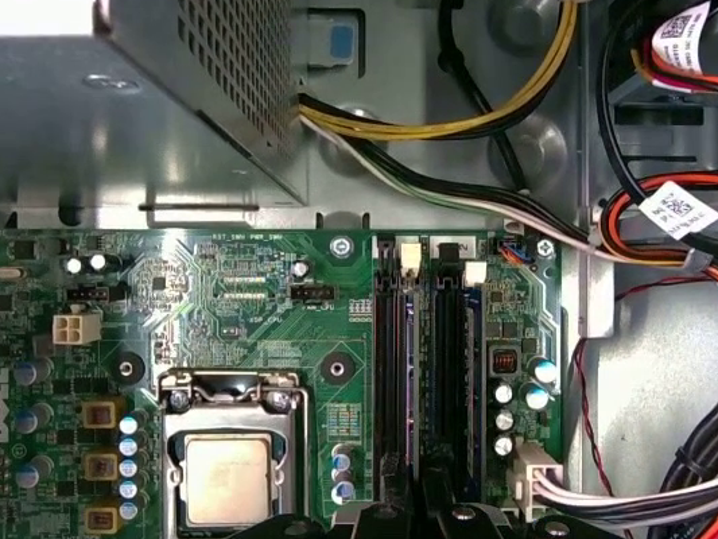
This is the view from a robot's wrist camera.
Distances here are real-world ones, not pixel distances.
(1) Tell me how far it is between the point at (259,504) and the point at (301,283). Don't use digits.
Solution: Seventy-eight millimetres
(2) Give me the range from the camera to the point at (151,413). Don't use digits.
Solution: One hundred ninety-one millimetres
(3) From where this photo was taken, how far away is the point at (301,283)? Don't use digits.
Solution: One hundred ninety millimetres
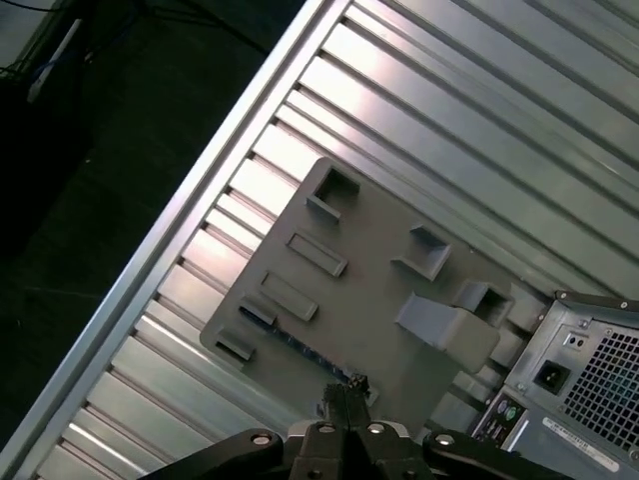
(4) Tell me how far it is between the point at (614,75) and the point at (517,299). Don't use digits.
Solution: Two hundred thirty-seven millimetres
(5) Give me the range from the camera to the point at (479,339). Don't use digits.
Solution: Two hundred twenty-six millimetres
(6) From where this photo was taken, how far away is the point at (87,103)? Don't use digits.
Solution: One thousand one hundred eighty-seven millimetres
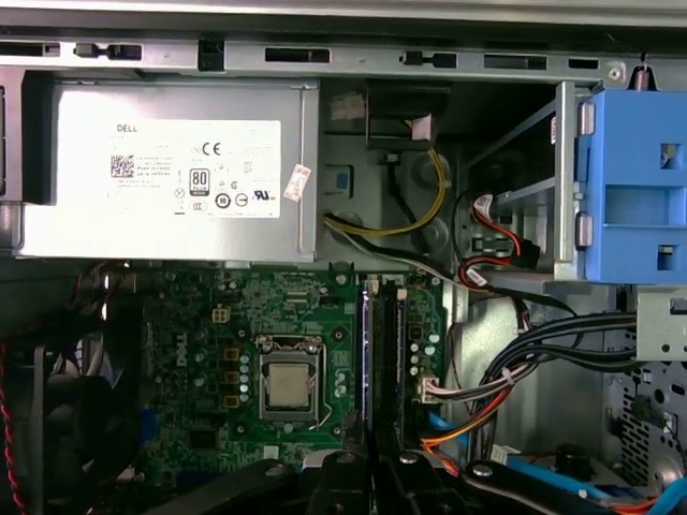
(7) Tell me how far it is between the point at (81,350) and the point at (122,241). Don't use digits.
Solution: Eighty-four millimetres
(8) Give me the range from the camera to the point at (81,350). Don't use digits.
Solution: Two hundred twenty-nine millimetres
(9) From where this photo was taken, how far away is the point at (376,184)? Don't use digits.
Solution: Three hundred thirty-nine millimetres
